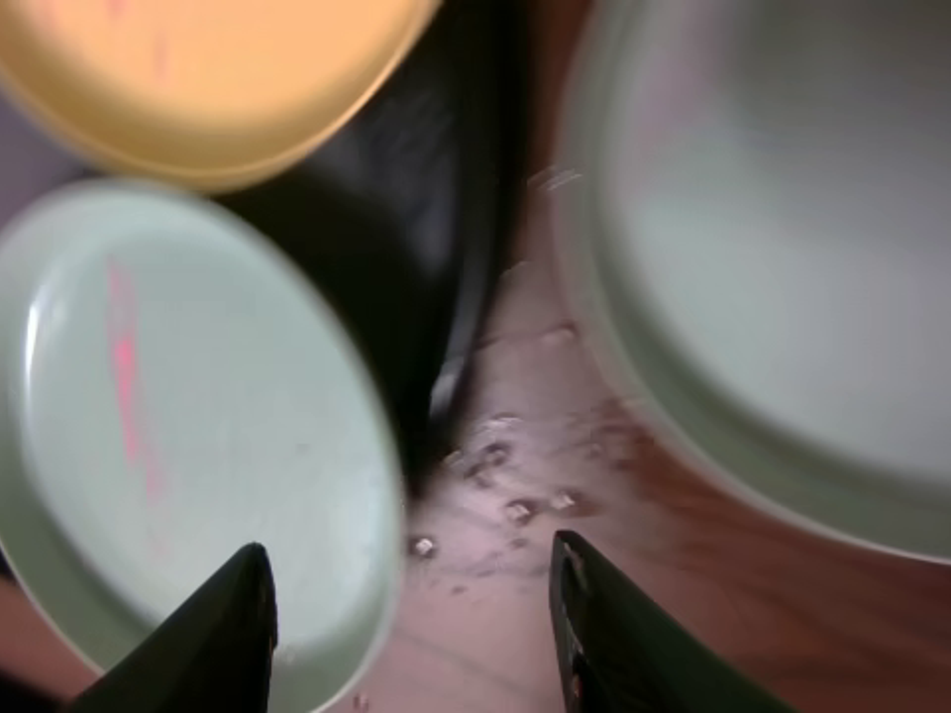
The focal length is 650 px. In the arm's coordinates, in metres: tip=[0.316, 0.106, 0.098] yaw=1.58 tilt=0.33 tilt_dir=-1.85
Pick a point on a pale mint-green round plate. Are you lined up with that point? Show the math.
Pale mint-green round plate: at (177, 428)
Going straight down, the gripper lands at: (508, 357)
Error right in the picture ~ -0.121 m
Error up in the picture ~ -0.042 m
Picture right, in the arm's axes = (cos(yaw), sin(yaw)) = (cos(1.58), sin(1.58)) = (-0.009, 1.000)
Picture up, in the arm's axes = (-sin(yaw), cos(yaw)) = (-1.000, -0.009)
Move = error right * picture right + error up * picture up = -0.121 * (-0.009, 1.000) + (-0.042) * (-1.000, -0.009) = (0.043, -0.121) m
New position = tip + move = (0.316, 0.106) + (0.043, -0.121) = (0.359, -0.015) m
Distance to move = sqrt(0.043**2 + (-0.121)**2) = 0.128 m
Lined up (within 0.02 m)? 0.128 >= 0.02, so no
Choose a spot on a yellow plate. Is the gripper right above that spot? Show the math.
Yellow plate: at (195, 90)
Going straight down, the gripper lands at: (508, 357)
Error right in the picture ~ -0.095 m
Error up in the picture ~ 0.075 m
Picture right, in the arm's axes = (cos(yaw), sin(yaw)) = (cos(1.58), sin(1.58)) = (-0.009, 1.000)
Picture up, in the arm's axes = (-sin(yaw), cos(yaw)) = (-1.000, -0.009)
Move = error right * picture right + error up * picture up = -0.095 * (-0.009, 1.000) + 0.075 * (-1.000, -0.009) = (-0.074, -0.096) m
New position = tip + move = (0.316, 0.106) + (-0.074, -0.096) = (0.242, 0.010) m
Distance to move = sqrt((-0.074)**2 + (-0.096)**2) = 0.121 m
Lined up (within 0.02 m)? 0.121 >= 0.02, so no
